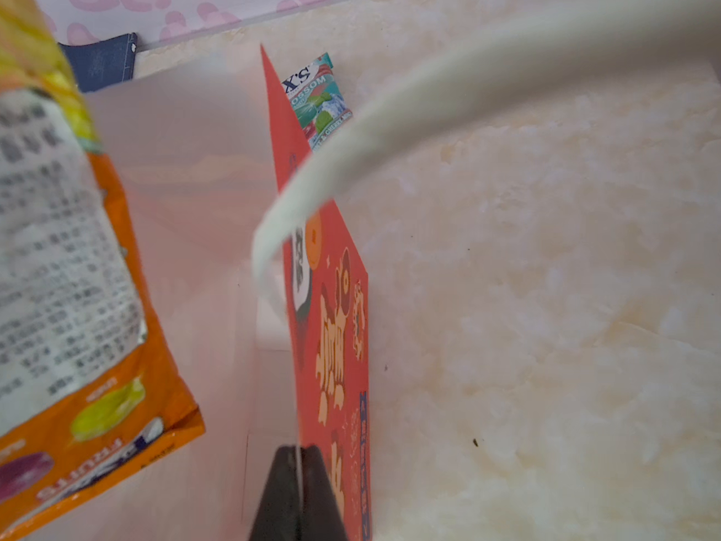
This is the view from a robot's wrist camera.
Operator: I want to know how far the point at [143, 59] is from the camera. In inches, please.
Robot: It's roughly 20 in from the lens.
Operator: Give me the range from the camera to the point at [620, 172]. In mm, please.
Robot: Close to 384 mm.
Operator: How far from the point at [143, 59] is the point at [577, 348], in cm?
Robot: Roughly 63 cm in a straight line.
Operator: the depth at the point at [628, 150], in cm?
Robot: I'd estimate 39 cm.
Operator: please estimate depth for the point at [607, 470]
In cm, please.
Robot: I'd estimate 32 cm.
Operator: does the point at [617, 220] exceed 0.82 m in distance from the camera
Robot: no
